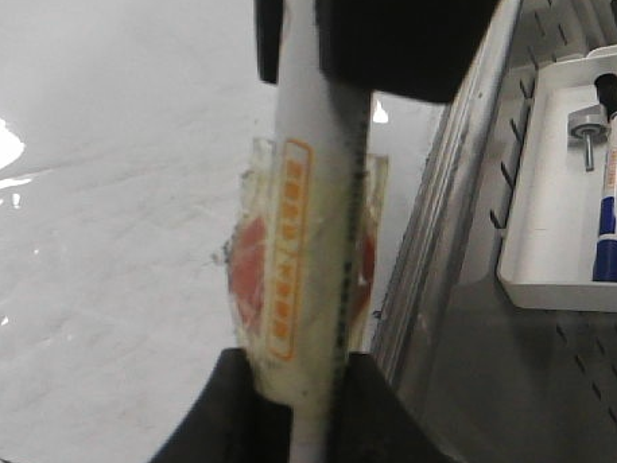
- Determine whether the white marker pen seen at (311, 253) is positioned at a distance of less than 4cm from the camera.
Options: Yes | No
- No
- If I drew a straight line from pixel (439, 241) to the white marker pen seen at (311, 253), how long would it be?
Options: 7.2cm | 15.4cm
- 15.4cm
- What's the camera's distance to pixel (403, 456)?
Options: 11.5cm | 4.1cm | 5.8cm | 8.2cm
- 8.2cm
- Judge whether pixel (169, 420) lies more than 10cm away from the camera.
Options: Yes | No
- Yes
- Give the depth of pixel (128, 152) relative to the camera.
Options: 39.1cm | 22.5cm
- 22.5cm
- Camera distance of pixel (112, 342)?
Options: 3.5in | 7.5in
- 7.5in
